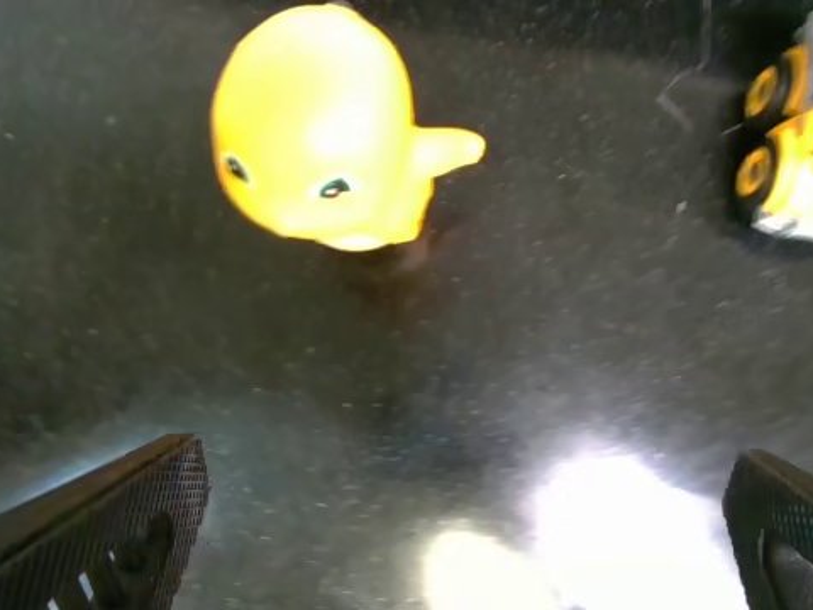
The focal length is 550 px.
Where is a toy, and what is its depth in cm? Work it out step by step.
Position in the image: (327, 161)
Edges: (251, 216), (403, 64)
Apparent size = √((403 − 251)² + (216 − 64)²) = 215 px
Actual size ≈ 6.5 cm
Distance from the camera = focal length × actual size / apparent size = 550 × 6.5 / 215 = 16.6 cm
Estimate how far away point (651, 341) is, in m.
0.275
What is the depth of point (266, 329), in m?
0.278
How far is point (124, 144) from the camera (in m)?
0.292
